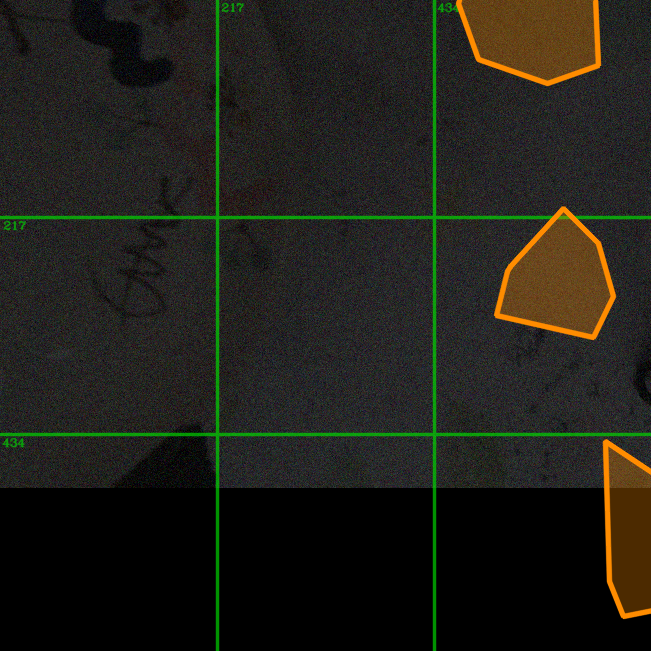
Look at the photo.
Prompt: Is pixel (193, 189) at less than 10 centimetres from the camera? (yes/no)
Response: no

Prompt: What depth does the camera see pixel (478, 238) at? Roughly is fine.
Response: about 21 centimetres

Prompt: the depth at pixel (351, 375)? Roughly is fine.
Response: about 21 centimetres

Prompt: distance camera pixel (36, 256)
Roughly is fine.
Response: about 19 centimetres

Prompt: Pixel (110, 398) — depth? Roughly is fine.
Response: about 19 centimetres

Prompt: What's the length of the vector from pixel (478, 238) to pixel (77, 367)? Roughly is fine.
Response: about 13 centimetres

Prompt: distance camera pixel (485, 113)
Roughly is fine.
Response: about 21 centimetres

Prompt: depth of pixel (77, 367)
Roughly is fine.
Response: about 20 centimetres

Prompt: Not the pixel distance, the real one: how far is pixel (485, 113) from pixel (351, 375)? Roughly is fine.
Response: about 10 centimetres

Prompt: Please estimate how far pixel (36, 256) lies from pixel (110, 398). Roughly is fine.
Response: about 4 centimetres

